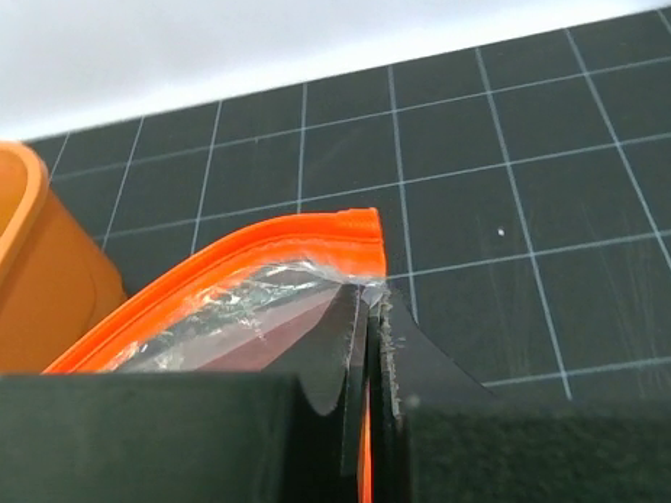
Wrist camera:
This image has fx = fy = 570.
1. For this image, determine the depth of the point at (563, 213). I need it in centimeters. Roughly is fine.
49 centimeters.
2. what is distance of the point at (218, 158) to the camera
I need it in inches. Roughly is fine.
The point at (218, 158) sits about 25 inches away.
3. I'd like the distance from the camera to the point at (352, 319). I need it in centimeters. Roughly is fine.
The camera is 11 centimeters from the point at (352, 319).
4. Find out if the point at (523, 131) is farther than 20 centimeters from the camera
yes
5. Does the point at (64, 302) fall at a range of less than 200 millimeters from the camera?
no
